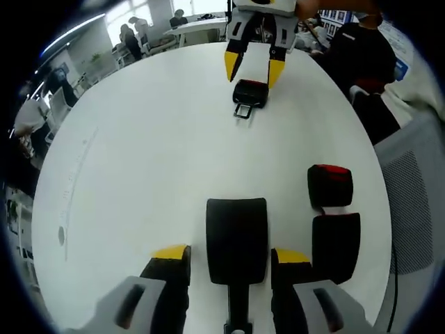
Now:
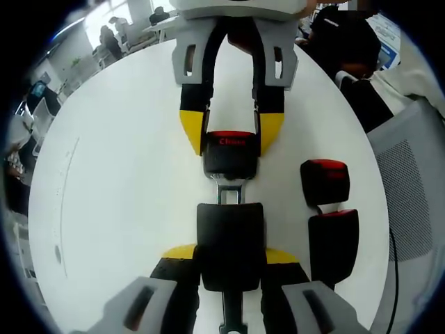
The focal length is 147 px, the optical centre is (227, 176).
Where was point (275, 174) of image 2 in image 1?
[283, 174]
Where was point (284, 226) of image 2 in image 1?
[289, 224]
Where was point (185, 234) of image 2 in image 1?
[193, 224]
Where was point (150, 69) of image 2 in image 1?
[169, 71]
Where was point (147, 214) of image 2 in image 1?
[158, 203]
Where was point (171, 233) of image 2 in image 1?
[179, 222]
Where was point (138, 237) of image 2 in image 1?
[146, 224]
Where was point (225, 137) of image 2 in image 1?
moved
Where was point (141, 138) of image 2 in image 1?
[158, 134]
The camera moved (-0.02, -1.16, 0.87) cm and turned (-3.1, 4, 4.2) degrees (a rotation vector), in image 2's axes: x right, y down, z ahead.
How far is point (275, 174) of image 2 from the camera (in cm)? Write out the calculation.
Match in image 1: (283, 174)
Lens distortion: small
With the camera's turn undone = (283, 174) rotated by (3.1, -4, -4.2) degrees = (271, 163)
Disparity in y = 163 - 174 = -11 px
Pixels from centre = 163 - 176 = -13 px
Depth = (focal length · move down - pixels from centre · move ahead) / disparity = (147 · (-1.16) - (-13) · 0.87) / (-11) = (-170.52 - (-11.31)) / (-11) = -159.21 / (-11) = 14.5 cm
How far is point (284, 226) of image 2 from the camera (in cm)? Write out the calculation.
Match in image 1: (289, 224)
Lens distortion: too large to triangulate
Depth by eye ≈ 12.6 cm
